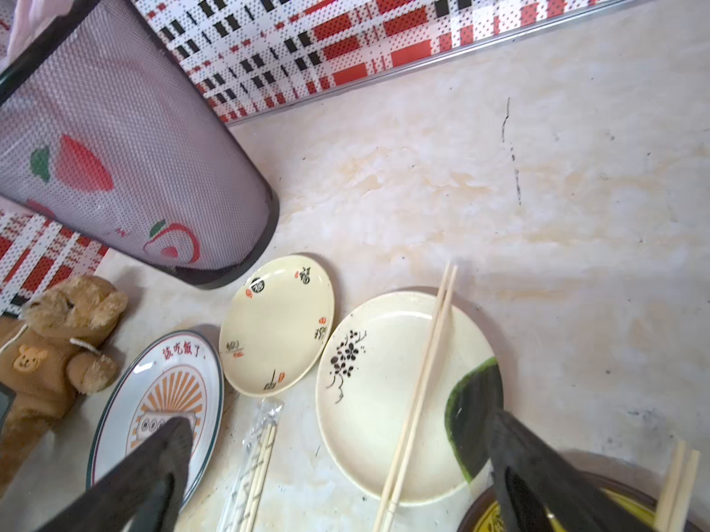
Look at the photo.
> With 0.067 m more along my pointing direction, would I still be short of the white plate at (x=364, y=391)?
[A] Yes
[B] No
A
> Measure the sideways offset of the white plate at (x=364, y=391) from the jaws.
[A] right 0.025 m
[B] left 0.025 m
A
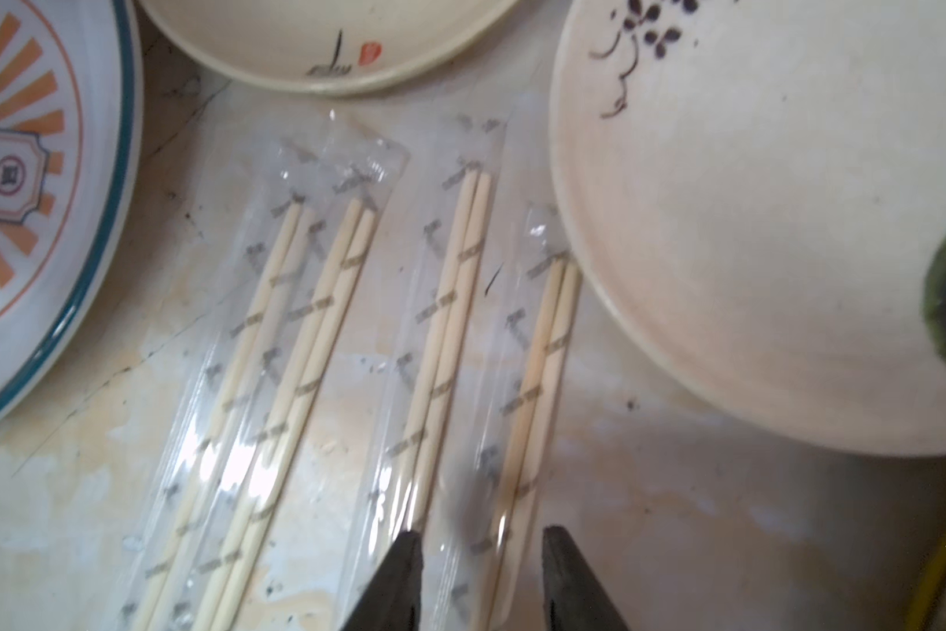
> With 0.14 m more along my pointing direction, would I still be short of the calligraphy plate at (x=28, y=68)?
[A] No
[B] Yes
A
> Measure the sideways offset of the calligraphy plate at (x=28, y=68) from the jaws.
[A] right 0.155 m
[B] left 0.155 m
B
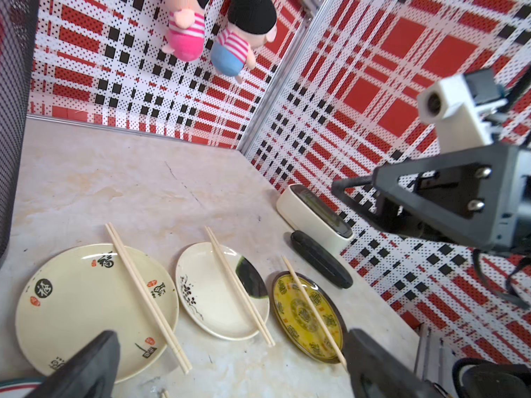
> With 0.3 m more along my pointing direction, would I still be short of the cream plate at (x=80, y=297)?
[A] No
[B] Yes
A
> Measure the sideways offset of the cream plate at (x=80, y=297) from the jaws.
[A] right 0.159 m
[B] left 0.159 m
B
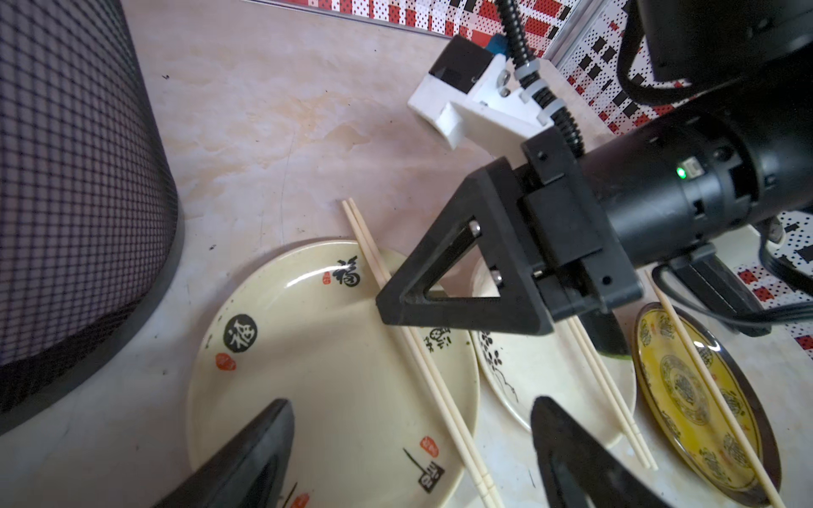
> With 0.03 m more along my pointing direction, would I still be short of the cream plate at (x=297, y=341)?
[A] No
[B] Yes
B
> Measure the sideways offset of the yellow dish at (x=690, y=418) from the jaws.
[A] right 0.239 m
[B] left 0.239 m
A
